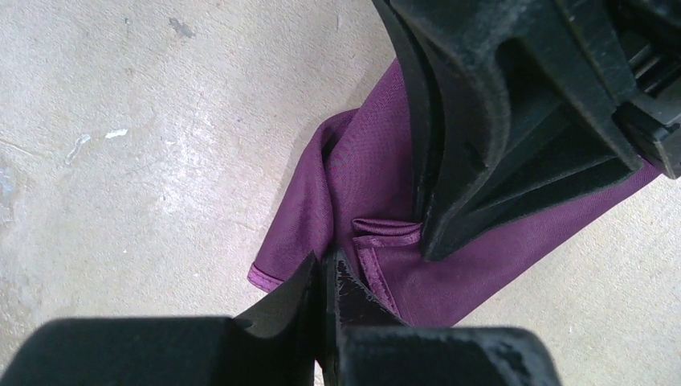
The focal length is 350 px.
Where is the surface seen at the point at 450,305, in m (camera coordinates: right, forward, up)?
(0.047, 0.156, -0.050)

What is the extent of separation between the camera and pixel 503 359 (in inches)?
1.26

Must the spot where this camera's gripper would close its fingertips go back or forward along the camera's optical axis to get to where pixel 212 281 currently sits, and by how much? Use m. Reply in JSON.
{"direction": "forward", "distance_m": 0.018}

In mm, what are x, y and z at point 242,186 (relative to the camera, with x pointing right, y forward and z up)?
(-46, 155, 5)

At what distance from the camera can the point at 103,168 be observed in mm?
151

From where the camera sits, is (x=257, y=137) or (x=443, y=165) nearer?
(x=443, y=165)

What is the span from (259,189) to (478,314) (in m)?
0.125

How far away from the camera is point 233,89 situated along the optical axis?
5.67 inches

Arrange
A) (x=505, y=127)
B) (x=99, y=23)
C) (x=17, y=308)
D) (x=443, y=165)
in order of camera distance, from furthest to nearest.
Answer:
1. (x=17, y=308)
2. (x=99, y=23)
3. (x=443, y=165)
4. (x=505, y=127)

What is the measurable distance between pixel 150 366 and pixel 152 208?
0.144m

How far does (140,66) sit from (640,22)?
6.36 inches

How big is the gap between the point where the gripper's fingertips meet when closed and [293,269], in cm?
1.8

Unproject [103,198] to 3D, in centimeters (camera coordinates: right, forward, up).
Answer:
(-11.0, 15.5, -0.1)

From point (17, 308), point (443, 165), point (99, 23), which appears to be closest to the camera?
point (443, 165)

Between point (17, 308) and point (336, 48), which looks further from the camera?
point (17, 308)

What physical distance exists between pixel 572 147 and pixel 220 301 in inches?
6.29

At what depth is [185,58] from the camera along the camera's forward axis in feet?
0.461

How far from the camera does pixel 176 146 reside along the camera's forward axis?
0.491 feet

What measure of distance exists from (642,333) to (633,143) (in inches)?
5.98

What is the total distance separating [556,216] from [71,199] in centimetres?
21.5

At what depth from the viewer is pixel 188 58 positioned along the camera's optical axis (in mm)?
140

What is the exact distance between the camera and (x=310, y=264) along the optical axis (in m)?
0.124

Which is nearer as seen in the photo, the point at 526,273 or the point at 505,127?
the point at 505,127

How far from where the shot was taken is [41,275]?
0.538 feet

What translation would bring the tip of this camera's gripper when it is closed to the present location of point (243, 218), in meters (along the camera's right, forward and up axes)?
(-0.039, 0.010, 0.015)

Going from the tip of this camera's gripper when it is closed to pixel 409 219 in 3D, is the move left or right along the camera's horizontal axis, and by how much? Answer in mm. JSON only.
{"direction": "right", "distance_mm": 36}

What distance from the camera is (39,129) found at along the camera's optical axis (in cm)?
14.7
